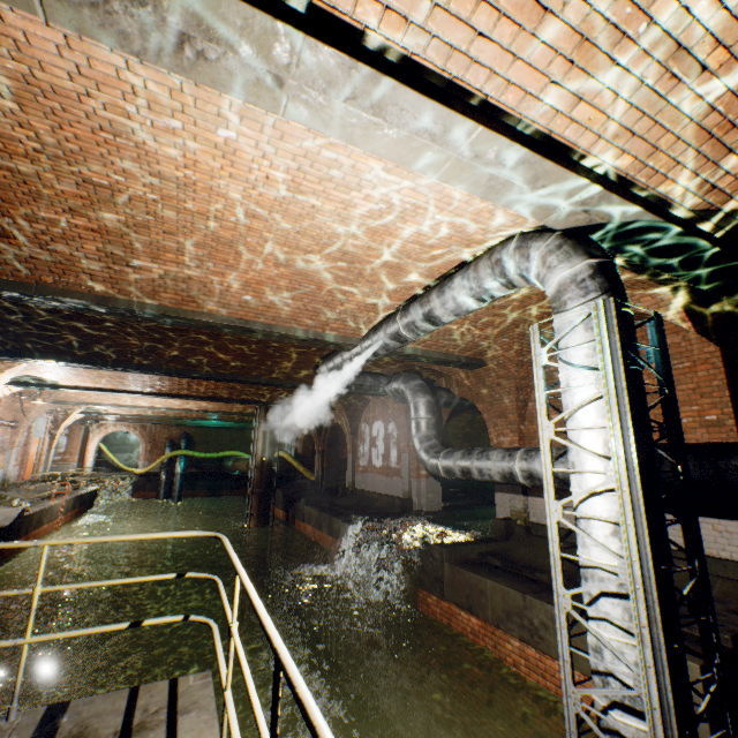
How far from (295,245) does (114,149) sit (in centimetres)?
205

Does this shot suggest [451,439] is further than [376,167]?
Yes

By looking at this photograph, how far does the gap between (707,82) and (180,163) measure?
4.18 m

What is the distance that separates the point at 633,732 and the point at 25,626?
64.7ft

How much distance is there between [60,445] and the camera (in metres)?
28.4

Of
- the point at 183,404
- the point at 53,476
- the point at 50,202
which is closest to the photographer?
the point at 50,202

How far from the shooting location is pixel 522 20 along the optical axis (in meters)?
2.13

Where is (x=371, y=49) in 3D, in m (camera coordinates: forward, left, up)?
(2.20, -0.02, 1.91)

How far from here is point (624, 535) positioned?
8.52ft

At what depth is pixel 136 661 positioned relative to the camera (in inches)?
534

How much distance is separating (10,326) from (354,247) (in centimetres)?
824

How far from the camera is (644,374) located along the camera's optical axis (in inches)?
268

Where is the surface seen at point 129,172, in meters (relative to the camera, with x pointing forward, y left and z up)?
(3.63, 2.35, 1.93)

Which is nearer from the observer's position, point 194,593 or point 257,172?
point 257,172

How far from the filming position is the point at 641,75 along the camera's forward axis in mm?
2455

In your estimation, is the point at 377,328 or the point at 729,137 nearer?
the point at 729,137

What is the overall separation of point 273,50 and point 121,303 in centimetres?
502

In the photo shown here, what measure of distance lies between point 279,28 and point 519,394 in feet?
27.5

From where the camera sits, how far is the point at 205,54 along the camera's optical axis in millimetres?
2107

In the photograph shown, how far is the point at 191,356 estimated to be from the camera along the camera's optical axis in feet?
32.5

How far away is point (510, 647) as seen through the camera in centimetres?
607

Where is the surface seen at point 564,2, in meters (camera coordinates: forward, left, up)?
(2.08, -1.10, 2.06)

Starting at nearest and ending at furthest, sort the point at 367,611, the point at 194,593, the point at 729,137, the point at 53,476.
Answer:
the point at 729,137, the point at 367,611, the point at 194,593, the point at 53,476
